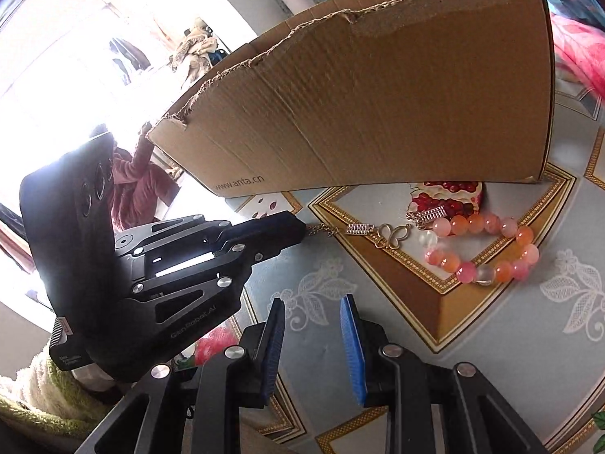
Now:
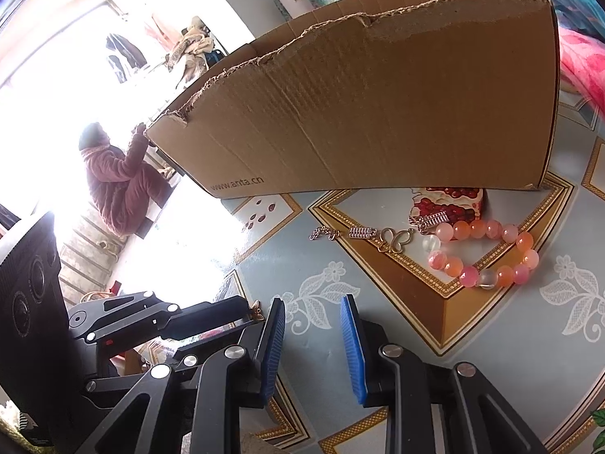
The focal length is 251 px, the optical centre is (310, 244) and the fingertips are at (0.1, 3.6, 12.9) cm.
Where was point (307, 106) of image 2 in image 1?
[300, 105]
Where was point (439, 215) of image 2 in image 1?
[436, 210]
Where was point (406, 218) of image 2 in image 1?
[404, 213]
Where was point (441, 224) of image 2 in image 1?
[438, 219]
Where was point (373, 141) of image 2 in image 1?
[369, 137]
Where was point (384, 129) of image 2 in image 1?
[379, 125]
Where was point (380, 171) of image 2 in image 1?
[378, 167]
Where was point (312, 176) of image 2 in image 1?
[310, 174]
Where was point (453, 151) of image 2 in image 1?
[449, 145]
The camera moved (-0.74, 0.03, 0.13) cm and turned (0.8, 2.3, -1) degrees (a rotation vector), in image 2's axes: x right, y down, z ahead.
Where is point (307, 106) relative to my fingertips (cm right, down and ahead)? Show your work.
In image 1: (300, 105)
Lens distortion: noticeable, but triangulation still works here
Without the rotation = (300, 105) rotated by (-0.8, -2.3, 1) degrees = (292, 109)
Parallax in x = 292 - 307 = -15 px
Pixels from centre = 292 - 310 = -18 px
Depth = (focal length × move right - pixels from centre × move ahead) / parallax = (251 × (-0.74) - (-18) × 0.13) / (-15) = (-185.74 - (-2.34)) / (-15) = -183.4 / (-15) = 12.2 cm
Right of the camera ≈ -0.2 cm
Down from the camera ≈ -7.5 cm
From the fingertips = (right, down, depth) - fingertips = (-0.2, -7.5, 12.2) - (0.1, 3.6, 12.9) = (-0.3, -11.1, -0.7) cm
Between the fingers? no
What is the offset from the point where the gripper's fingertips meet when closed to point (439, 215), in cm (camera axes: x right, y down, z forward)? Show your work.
In image 1: (436, 210)
Lens distortion: noticeable, but triangulation still works here
Without the rotation = (436, 210) rotated by (-0.8, -2.3, 1) degrees = (424, 216)
Parallax in x = 424 - 439 = -15 px
Pixels from centre = 424 - 310 = 114 px
Depth = (focal length × move right - pixels from centre × move ahead) / parallax = (251 × (-0.74) - 114 × 0.13) / (-15) = (-185.74 - 14.82) / (-15) = -200.56 / (-15) = 13.4 cm
Right of the camera ≈ 7.6 cm
Down from the camera ≈ -1.7 cm
From the fingertips = (right, down, depth) - fingertips = (7.6, -1.7, 13.4) - (0.1, 3.6, 12.9) = (7.5, -5.3, 0.5) cm
Between the fingers? no
